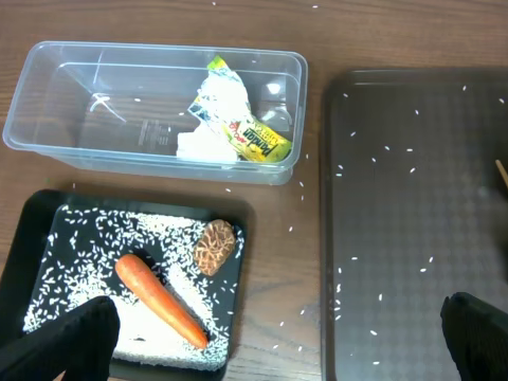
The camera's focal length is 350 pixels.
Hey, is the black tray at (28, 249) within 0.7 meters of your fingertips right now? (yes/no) Yes.
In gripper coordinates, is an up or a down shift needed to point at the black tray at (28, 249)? Down.
